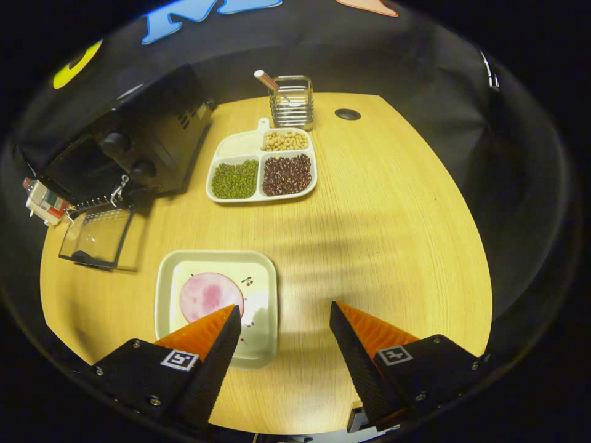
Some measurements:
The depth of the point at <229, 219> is 9.7 inches.
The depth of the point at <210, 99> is 14.9 inches.
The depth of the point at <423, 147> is 11.7 inches.
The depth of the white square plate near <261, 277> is 8.1 inches.
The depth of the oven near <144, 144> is 6.3 inches.
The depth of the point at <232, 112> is 15.2 inches.
